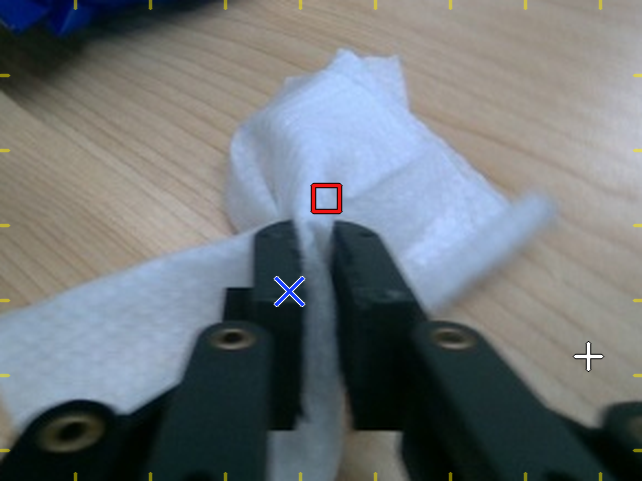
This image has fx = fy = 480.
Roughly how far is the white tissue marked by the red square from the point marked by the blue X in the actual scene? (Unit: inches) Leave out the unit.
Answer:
1.3
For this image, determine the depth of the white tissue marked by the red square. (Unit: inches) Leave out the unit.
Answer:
4.0
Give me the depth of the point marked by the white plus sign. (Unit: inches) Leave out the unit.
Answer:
4.3
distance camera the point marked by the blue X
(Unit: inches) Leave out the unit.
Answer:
2.9
